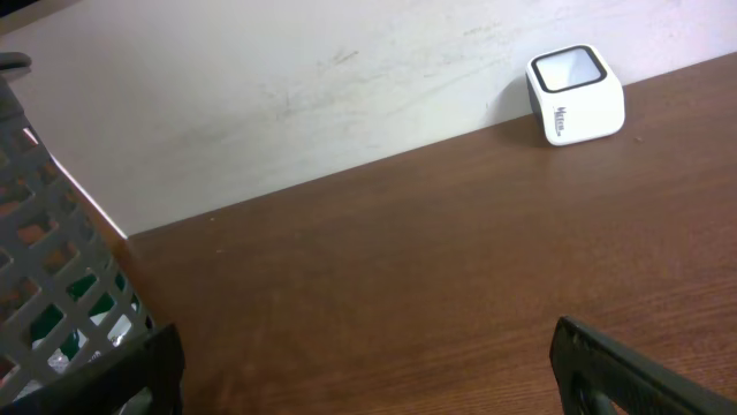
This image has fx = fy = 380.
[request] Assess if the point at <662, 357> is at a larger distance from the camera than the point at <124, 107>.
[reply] No.
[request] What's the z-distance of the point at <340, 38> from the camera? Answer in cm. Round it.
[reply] About 54 cm.
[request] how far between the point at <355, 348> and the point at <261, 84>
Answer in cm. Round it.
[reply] About 43 cm.
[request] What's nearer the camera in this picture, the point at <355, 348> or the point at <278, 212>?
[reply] The point at <355, 348>.
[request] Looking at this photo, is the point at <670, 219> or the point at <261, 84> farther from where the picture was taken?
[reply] The point at <261, 84>.
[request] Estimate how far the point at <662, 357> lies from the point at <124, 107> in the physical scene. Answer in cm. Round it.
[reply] About 74 cm.
